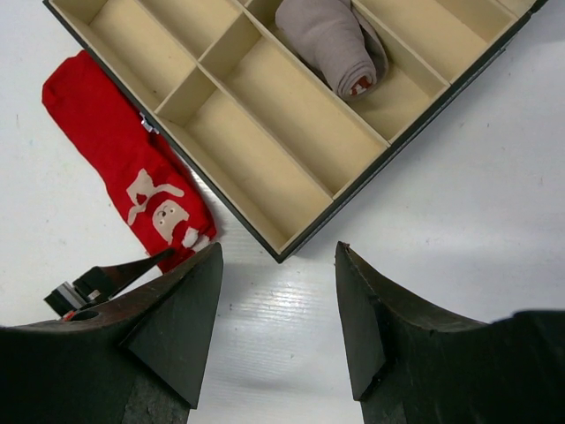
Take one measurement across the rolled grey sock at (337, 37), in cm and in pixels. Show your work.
True size ≈ 5.5 cm
Opposite edges: (307, 64), (362, 16)
Size in the image = √((362 − 307)² + (64 − 16)²) = 73 px
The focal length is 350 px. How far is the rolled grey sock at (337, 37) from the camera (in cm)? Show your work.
Depth = focal length × true size / size in the image = 350 × 5.5 / 73 = 26.4 cm
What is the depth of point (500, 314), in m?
0.279
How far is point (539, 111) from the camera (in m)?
0.270
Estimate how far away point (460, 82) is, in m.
0.245
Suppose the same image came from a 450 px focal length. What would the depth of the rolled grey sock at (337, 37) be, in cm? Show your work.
Depth = focal length × true size / size in the image = 450 × 5.5 / 73 = 33.9 cm
